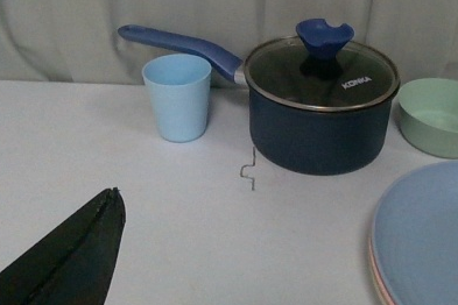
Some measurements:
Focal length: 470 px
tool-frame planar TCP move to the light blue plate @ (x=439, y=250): Right by 14.5 cm / down by 24.6 cm
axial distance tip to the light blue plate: 20.1 cm
